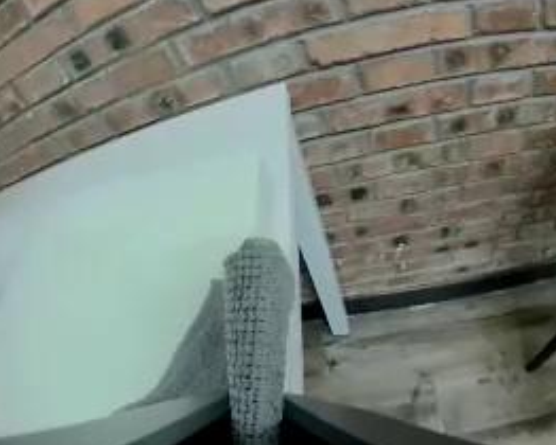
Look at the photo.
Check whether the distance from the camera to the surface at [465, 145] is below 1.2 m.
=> yes
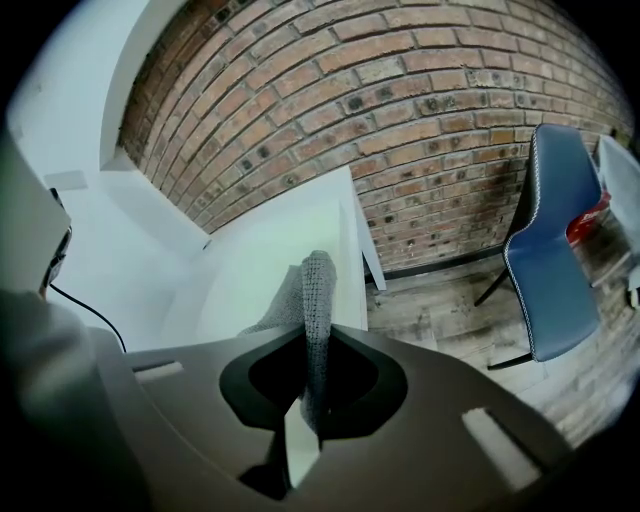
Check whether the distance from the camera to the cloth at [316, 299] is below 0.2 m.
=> yes
